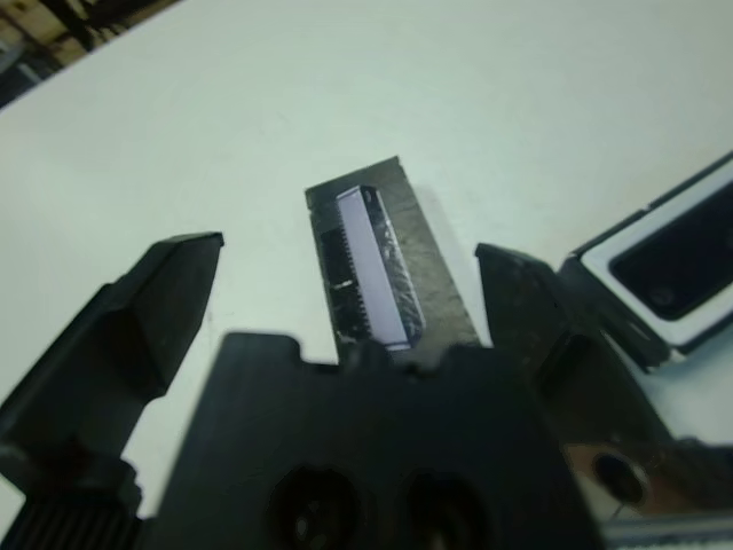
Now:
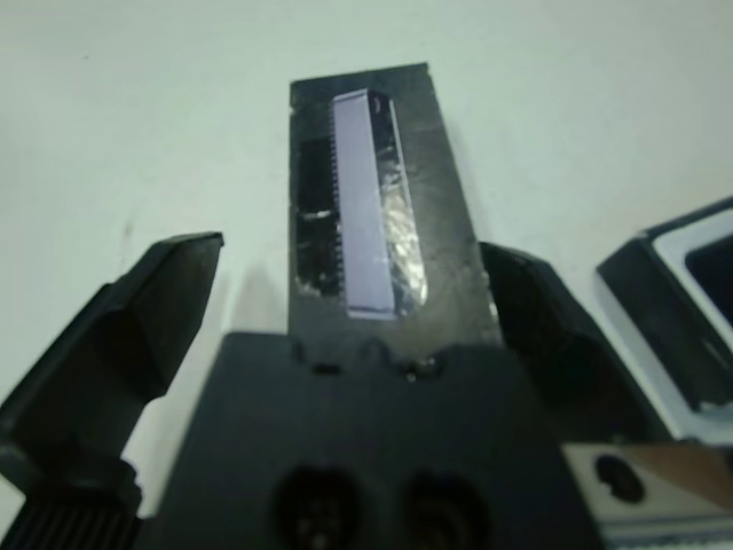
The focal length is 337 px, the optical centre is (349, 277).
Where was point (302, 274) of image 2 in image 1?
[341, 328]
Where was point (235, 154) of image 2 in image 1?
[273, 246]
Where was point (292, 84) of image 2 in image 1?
[306, 191]
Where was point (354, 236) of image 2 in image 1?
[370, 294]
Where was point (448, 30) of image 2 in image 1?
[411, 115]
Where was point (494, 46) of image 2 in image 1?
[448, 120]
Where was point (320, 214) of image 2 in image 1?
[344, 284]
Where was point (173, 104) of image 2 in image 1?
[219, 218]
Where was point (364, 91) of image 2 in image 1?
[357, 187]
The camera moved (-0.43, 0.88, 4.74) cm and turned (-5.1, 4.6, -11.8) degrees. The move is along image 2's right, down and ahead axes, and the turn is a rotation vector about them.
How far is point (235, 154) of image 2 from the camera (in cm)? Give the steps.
Same point in image 1: (273, 246)
Lens distortion: small
Without the rotation = (273, 246) rotated by (5.1, -4.6, 11.8) degrees = (254, 196)
Shift in y = 196 - 154 = 42 px
Pixels from centre = 196 - 277 = -81 px
Depth = (focal length * move down - pixels from centre * move ahead) / shift = (337 * 0.88 - (-81) * 4.74) / 42 = (296.56 - (-383.94)) / 42 = 680.5 / 42 = 16.2 cm
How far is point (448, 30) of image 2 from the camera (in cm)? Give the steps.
Same point in image 1: (411, 115)
Lens distortion: small
Without the rotation = (411, 115) rotated by (5.1, -4.6, 11.8) degrees = (422, 94)
Shift in y = 94 - 30 = 64 px
Pixels from centre = 94 - 277 = -183 px
Depth = (focal length * move down - pixels from centre * move ahead) / shift = (337 * 0.88 - (-183) * 4.74) / 64 = (296.56 - (-867.42)) / 64 = 1163.98 / 64 = 18.2 cm
